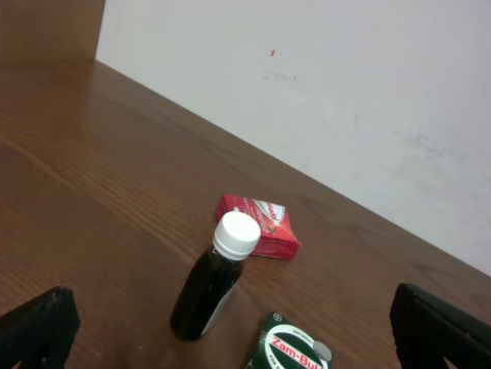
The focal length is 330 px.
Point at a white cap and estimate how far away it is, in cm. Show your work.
Position in the image: (236, 237)
Endpoints: (217, 226), (255, 245)
Span in pixels = sqrt((255 - 217)^2 + (245 - 226)^2) = 42 px
Physical span: about 2.9 cm
Depth = focal length * physical span / span in pixels = 330 * 2.9 / 42 = 22.8 cm
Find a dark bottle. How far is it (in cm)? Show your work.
Position in the image: (216, 272)
Endpoints: (195, 265), (232, 287)
Span in pixels = sqrt((232 - 195)^2 + (287 - 265)^2) = 43 px
Physical span: about 3.1 cm
Depth = focal length * physical span / span in pixels = 330 * 3.1 / 43 = 23.8 cm
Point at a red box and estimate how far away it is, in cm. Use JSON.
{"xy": [279, 244], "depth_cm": 37.5}
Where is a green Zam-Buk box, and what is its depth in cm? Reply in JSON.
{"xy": [288, 350], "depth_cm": 26.3}
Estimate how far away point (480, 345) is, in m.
0.063
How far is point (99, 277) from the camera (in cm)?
28.5
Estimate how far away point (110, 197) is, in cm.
37.4
